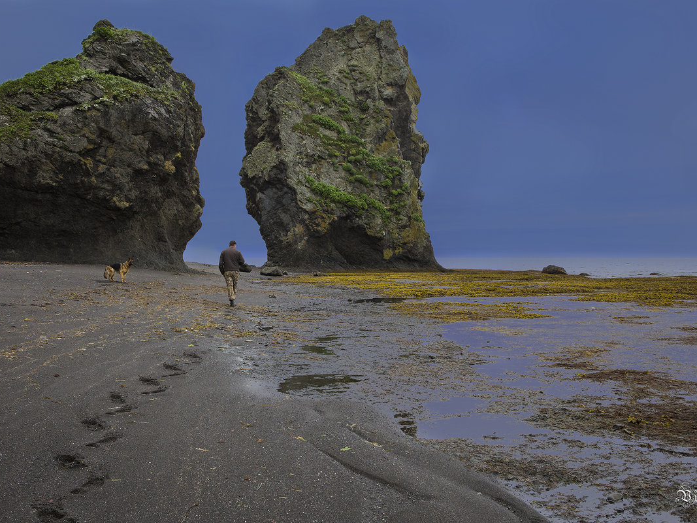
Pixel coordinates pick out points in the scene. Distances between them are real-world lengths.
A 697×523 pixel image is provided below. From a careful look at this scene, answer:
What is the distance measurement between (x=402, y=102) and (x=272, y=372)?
63.9 meters

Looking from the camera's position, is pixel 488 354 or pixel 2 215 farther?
pixel 2 215

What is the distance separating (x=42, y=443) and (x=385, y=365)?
5.22 metres

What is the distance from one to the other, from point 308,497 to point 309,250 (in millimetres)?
48160

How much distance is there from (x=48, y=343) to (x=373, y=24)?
68338 millimetres

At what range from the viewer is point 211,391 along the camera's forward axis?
5819 millimetres

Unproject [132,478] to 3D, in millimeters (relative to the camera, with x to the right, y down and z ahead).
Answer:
(-1663, 1674, 3491)

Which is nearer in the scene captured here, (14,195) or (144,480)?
(144,480)

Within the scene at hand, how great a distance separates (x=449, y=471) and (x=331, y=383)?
3.03 meters

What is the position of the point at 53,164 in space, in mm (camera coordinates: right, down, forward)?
(-14369, -4727, 22196)

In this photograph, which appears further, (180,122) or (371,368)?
(180,122)

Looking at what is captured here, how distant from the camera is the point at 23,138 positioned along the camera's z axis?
2141 cm

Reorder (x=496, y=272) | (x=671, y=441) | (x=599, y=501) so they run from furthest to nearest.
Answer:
(x=496, y=272) > (x=671, y=441) > (x=599, y=501)

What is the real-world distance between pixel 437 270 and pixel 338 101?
1035 inches

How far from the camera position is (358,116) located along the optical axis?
61112mm

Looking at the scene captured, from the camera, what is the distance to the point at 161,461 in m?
3.78

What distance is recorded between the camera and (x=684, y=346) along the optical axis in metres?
9.72

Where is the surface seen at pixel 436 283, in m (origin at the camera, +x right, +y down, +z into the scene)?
(6.70, 1.66, 33.63)

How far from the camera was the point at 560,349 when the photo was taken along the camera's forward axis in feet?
31.3

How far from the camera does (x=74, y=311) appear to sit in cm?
1012

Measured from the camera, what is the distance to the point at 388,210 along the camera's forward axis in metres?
56.5

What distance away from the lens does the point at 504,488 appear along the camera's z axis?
358 centimetres

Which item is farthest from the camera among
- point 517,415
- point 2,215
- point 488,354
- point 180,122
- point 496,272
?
point 496,272
